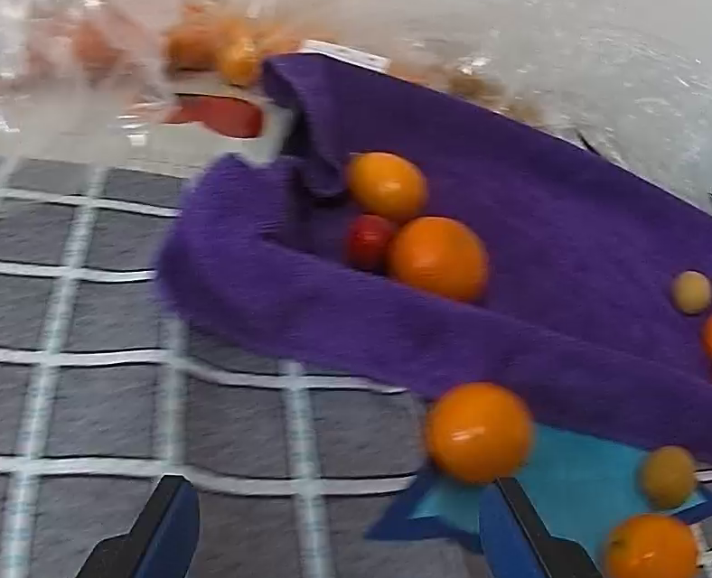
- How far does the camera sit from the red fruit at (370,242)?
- Approx. 22.2 cm.
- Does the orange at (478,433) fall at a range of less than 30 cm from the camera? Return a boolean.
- True
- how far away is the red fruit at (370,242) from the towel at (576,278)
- Approx. 12.9 cm.
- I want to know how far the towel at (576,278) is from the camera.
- Approx. 28.3 cm.
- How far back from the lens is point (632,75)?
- Approx. 39.9 cm.
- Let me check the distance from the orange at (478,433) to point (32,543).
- Approx. 13.3 cm.
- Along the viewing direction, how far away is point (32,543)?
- Approx. 11.6 cm.
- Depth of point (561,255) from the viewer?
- Approx. 29.8 cm.
